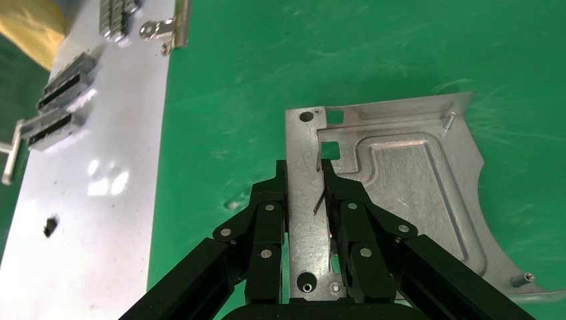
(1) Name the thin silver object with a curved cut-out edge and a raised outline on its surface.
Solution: A sheet metal part
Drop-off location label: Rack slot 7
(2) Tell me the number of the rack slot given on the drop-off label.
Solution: The drop-off label gives rack slot 7.
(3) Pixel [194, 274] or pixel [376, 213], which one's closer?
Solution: pixel [194, 274]
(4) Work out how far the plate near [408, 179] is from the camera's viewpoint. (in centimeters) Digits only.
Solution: 17.4
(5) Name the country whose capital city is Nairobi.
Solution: Nairobi is the capital of Kenya.
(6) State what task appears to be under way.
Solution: Gripping a sheet metal part
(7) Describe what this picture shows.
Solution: A black two-fingered gripper is at a thin silver metal part on a green surface, with a pale metal panel and some metal hardware to the left.
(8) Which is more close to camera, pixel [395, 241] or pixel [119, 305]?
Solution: pixel [395, 241]
